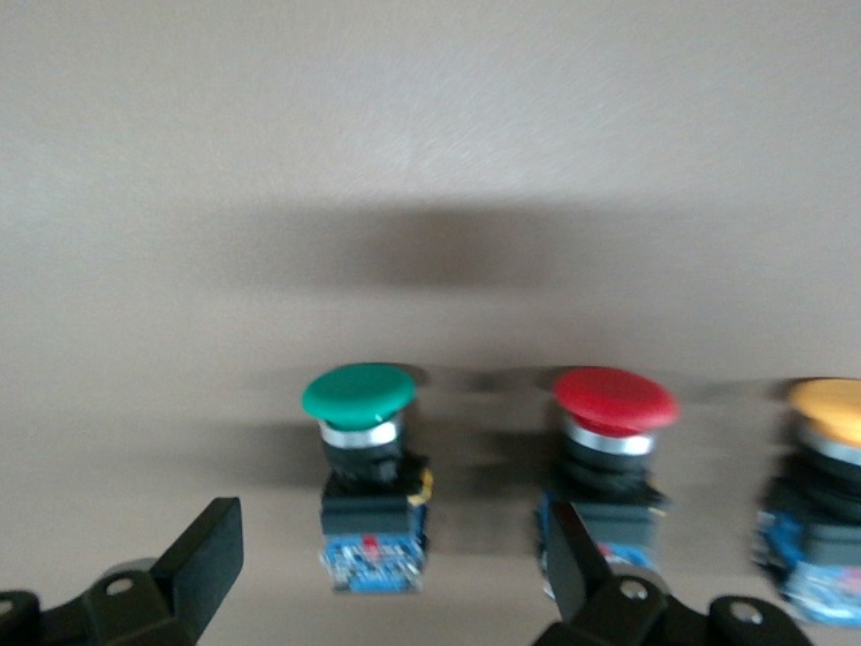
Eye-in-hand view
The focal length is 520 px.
tool tip to the green-capped button at (359, 395):
1.6 in
the red-capped button at (614, 400) offset left or right of the jaws:
Right: 2.7 in
remaining stroke from the fingertips to the red-capped button at (614, 400):
0.4 in
